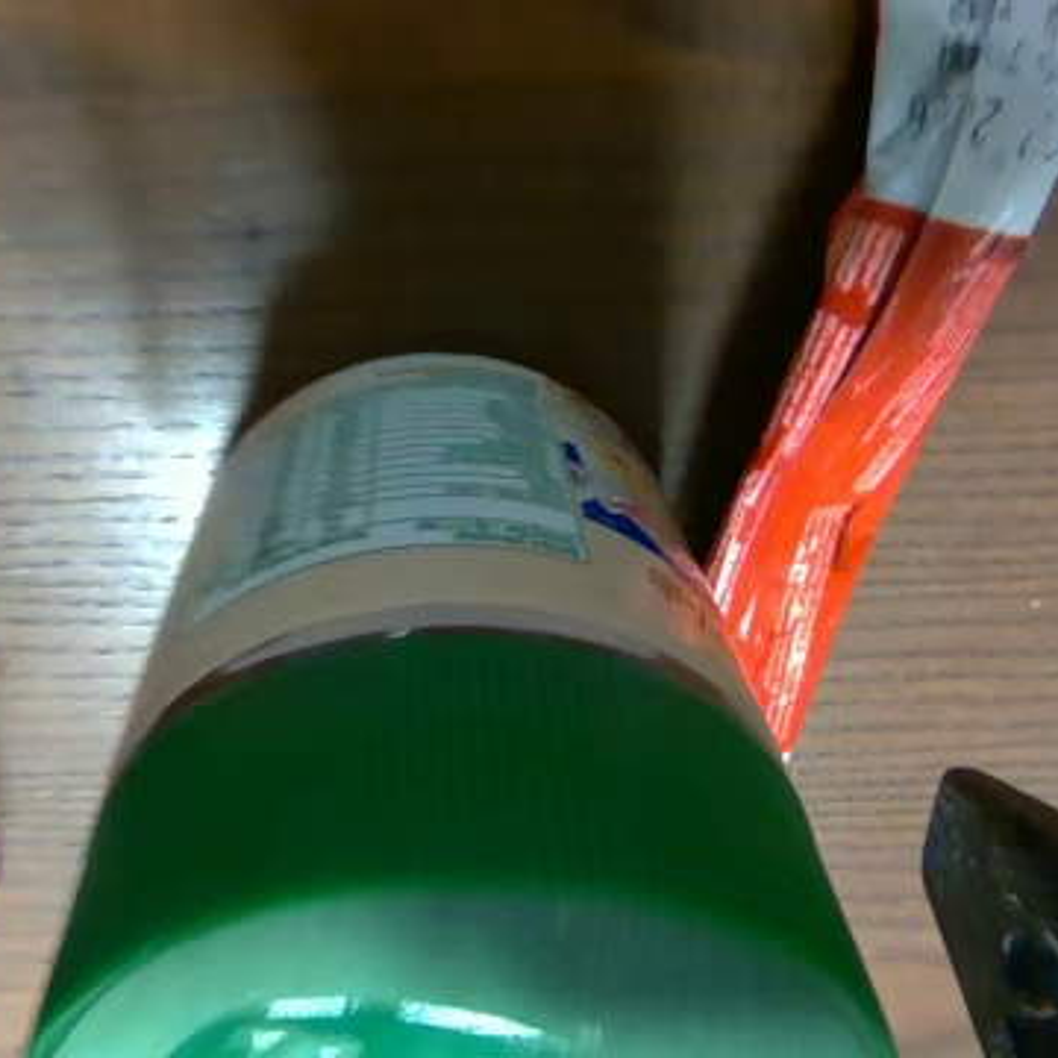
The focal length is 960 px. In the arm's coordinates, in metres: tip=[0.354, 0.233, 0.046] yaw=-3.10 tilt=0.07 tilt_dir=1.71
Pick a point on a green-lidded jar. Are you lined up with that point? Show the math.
Green-lidded jar: pixel (451, 847)
Where the gripper would land: (419, 572)
Gap right in the image ≈ 0.002 m
Gap up in the image ≈ 0.031 m (measured parallel to the ground, though from here the point appears below the landing spot)
Image right, in the arm's axes = (cos(yaw), sin(yaw)) = (cos(-3.10), sin(-3.10)) = (-0.999, -0.042)
Image up, in the arm's axes = (-sin(yaw), cos(yaw)) = (0.042, -0.999)
Move = gap right · image right + gap up · image up = 0.002 · (-0.999, -0.042) + 0.031 · (0.042, -0.999) = (-0.001, -0.031) m
New position = tip + move = (0.354, 0.233) + (-0.001, -0.031) = (0.353, 0.202) m
Length of the move = √((-0.001)² + (-0.031)²) = 0.031 m
Lined up (within 0.02 m)? 0.031 ≥ 0.02, so no
